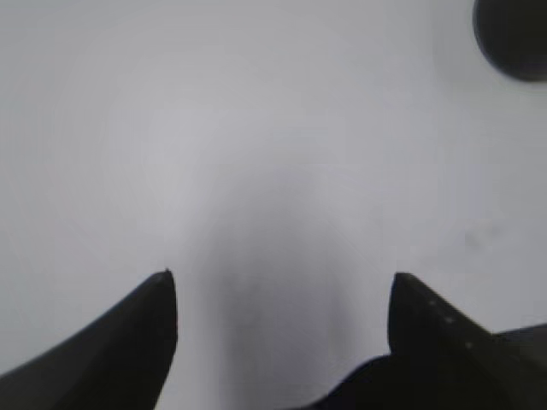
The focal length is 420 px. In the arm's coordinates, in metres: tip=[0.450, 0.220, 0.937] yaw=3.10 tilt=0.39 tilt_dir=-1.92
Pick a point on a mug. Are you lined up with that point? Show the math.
Mug: at (513, 35)
Going straight down, the gripper lands at: (248, 241)
Error right in the image ≈ 0.180 m
Error up in the image ≈ 0.147 m
Image right, in the arm's axes = (cos(yaw), sin(yaw)) = (cos(3.10), sin(3.10)) = (-0.999, 0.042)
Image up, in the arm's axes = (-sin(yaw), cos(yaw)) = (-0.042, -0.999)
Move = error right * image right + error up * image up = 0.180 * (-0.999, 0.042) + 0.147 * (-0.042, -0.999) = (-0.186, -0.139) m
Goal = tip + move = (0.450, 0.220) + (-0.186, -0.139) = (0.264, 0.081) m
Distance to move = sqrt((-0.186)^2 + (-0.139)^2) = 0.232 m
Lined up (within 0.02 m)? 0.232 >= 0.02, so no
